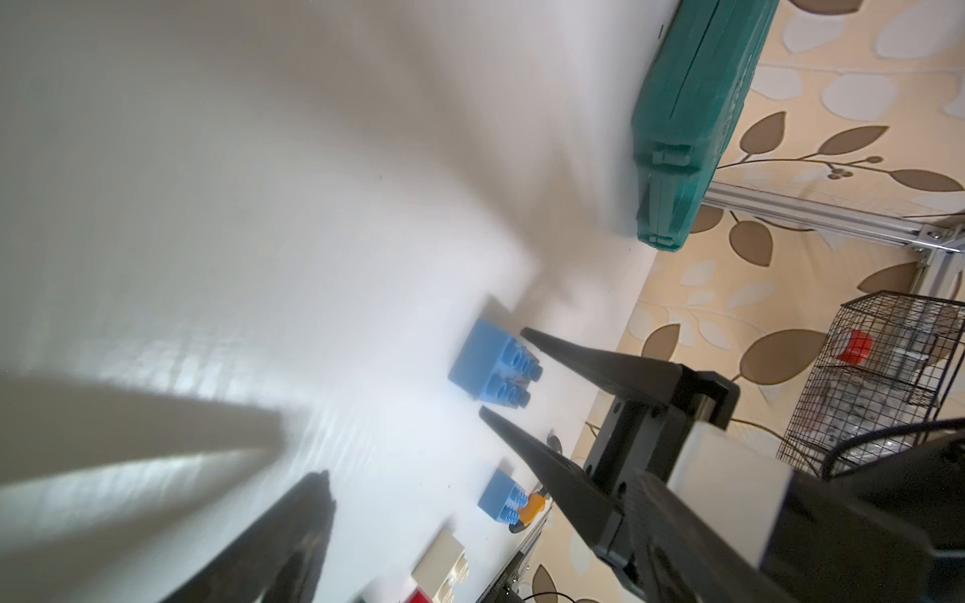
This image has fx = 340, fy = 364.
Along the camera's viewing axis, the blue brick at <497, 367> is 6.1 inches out.
The arm's lateral step to align the jaws with the blue brick at <497, 367> is 0.3 inches right.
